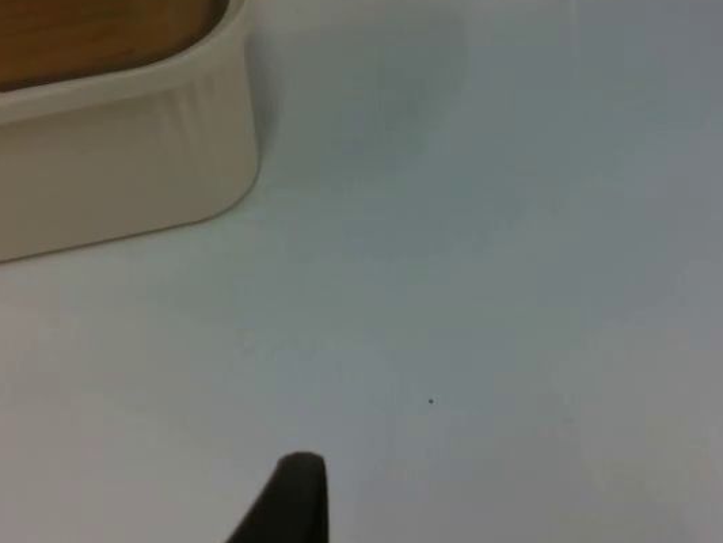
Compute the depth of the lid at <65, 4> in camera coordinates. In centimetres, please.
about 43.6 cm
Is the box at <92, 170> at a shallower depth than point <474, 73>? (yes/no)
yes
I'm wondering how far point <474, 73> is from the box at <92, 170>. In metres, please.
about 0.302 m
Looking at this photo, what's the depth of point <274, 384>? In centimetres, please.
about 46.8 cm
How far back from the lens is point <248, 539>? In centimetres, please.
about 8.9 cm
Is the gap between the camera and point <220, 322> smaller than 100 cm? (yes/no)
yes
